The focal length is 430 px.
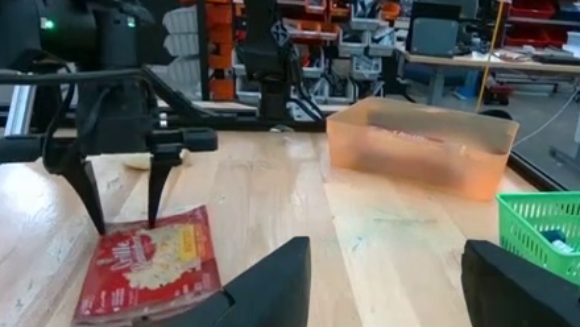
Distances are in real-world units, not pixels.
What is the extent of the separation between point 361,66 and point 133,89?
2.141m

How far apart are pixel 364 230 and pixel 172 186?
0.837 feet

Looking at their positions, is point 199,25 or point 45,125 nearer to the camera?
point 45,125

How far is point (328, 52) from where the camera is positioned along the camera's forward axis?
8.071 feet

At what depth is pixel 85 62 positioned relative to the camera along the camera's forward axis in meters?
0.375

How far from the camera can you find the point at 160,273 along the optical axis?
15.13 inches

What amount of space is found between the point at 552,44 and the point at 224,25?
2.479 meters

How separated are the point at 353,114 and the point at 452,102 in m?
2.809

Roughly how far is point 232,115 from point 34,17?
0.471 meters

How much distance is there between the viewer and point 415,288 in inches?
14.72

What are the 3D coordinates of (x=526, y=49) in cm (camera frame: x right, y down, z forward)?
(153.6, -74.5, 261.2)

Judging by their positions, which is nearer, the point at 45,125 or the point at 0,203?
the point at 0,203

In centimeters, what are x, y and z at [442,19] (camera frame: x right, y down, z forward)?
(82.7, -78.4, 224.5)

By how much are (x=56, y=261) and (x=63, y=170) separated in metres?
0.086

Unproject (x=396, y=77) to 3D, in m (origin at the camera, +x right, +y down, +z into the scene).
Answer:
(0.696, -0.563, 2.731)

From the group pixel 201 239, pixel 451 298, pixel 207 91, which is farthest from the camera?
pixel 207 91

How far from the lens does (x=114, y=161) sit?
0.640 m

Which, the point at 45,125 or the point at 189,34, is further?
the point at 189,34

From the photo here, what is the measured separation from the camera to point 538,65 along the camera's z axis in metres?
2.252

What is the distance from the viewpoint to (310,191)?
0.553 metres

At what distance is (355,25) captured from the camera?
90.83 inches

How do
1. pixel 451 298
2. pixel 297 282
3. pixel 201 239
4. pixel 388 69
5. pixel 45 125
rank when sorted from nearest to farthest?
pixel 297 282 < pixel 451 298 < pixel 201 239 < pixel 45 125 < pixel 388 69

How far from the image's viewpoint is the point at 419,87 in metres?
3.006
